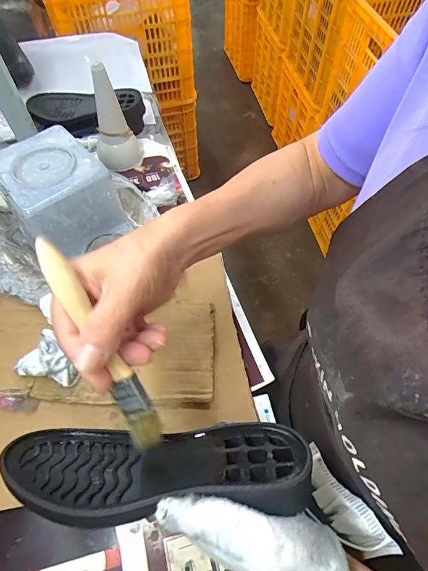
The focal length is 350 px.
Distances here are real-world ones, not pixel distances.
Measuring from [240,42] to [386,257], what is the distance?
2157 millimetres

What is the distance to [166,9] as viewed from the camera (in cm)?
105.0

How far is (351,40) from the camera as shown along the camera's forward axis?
97.9 centimetres

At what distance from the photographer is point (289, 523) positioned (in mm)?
197

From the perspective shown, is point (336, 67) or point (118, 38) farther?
point (336, 67)

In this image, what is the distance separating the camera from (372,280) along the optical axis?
0.205 m

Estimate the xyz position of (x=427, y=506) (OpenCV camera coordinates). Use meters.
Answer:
(0.105, 0.108, 0.172)

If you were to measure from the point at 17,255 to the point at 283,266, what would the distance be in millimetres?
1083

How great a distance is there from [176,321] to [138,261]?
0.195 metres

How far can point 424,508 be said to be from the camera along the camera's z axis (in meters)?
0.174

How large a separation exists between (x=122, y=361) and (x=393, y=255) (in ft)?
0.571

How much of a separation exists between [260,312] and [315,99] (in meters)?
0.809

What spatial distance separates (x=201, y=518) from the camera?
0.607 feet

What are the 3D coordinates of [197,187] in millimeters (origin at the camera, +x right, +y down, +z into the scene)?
(-80, -468, 1697)

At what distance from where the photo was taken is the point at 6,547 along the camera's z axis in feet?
1.044

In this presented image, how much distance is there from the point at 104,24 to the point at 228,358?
1.178 metres

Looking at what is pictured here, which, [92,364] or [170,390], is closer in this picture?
[92,364]

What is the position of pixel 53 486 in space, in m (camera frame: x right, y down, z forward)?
(-0.103, 0.129, 0.227)

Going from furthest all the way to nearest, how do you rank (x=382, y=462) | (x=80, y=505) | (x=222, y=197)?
1. (x=222, y=197)
2. (x=80, y=505)
3. (x=382, y=462)

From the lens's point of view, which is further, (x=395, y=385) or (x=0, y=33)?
(x=0, y=33)

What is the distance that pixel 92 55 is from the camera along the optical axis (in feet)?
2.530

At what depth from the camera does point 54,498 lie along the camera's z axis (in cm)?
21.7

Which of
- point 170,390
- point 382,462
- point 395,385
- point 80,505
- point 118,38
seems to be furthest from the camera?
point 118,38
